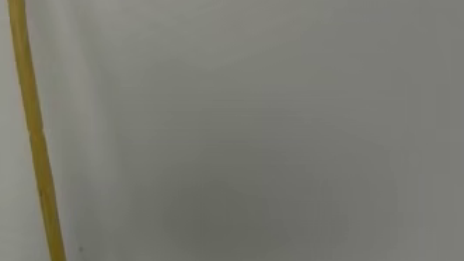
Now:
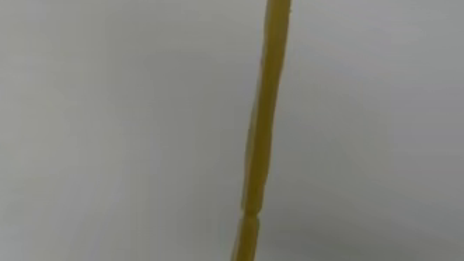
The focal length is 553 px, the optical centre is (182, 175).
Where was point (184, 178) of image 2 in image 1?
out of view
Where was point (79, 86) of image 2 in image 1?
out of view
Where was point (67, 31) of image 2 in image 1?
out of view
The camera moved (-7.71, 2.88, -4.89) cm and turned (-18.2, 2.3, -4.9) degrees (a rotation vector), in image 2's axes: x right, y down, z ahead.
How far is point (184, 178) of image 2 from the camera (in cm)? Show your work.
In image 1: out of view, so can't triangulate
Depth ≈ 21.5 cm
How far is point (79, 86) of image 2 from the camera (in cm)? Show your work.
In image 1: out of view, so can't triangulate
Depth ≈ 19.1 cm
